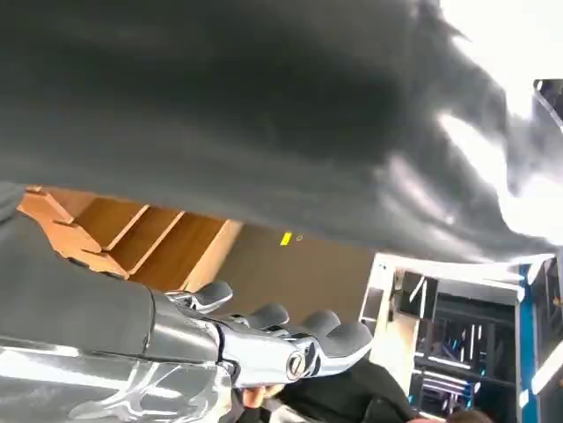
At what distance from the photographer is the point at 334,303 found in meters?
0.41

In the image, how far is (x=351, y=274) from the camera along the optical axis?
1.410 feet

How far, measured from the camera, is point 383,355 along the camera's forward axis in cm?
275.6

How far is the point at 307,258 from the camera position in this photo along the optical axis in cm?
48.6

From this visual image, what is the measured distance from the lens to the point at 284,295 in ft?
1.51

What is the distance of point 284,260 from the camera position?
19.86 inches

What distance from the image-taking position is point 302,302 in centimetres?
43.8

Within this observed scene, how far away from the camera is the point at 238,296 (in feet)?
1.65
